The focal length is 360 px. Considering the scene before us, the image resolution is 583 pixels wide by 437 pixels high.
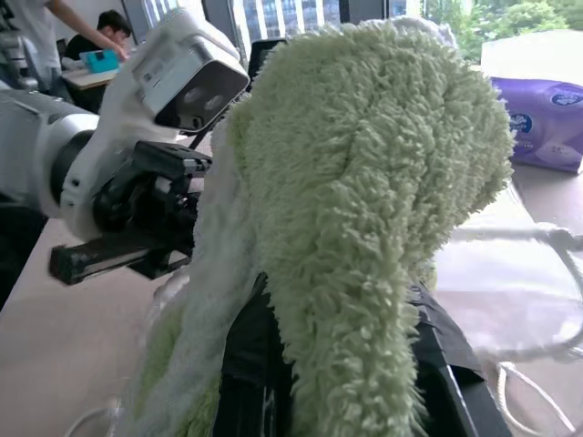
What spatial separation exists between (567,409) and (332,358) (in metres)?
0.175

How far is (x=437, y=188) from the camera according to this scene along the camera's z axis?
61mm

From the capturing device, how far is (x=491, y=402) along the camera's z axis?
0.187ft

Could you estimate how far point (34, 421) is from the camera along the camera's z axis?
203mm

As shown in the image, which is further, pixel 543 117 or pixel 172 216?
pixel 543 117

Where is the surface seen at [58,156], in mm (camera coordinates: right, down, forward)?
(-119, -33, 185)

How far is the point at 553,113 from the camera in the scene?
0.322m

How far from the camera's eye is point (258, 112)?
0.252 feet

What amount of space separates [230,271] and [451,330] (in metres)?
0.053

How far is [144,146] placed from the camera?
0.528ft

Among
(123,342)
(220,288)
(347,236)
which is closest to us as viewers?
(347,236)

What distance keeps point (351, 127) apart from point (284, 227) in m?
0.021

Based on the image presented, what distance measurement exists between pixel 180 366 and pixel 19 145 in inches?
6.51

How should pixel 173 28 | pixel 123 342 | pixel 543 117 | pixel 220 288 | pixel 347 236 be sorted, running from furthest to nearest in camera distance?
pixel 543 117
pixel 123 342
pixel 173 28
pixel 220 288
pixel 347 236

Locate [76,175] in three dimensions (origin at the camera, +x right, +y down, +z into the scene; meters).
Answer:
(-0.101, -0.021, 0.169)

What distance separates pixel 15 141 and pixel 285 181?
18.8 centimetres

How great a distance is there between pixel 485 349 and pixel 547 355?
2.8 centimetres

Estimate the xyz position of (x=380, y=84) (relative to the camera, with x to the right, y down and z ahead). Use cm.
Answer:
(1.7, -2.5, 6.5)

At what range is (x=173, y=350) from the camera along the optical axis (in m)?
0.106

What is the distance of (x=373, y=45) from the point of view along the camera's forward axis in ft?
0.219

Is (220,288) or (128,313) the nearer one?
(220,288)

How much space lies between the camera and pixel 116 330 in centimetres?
25.0

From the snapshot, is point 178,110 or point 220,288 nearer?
point 220,288
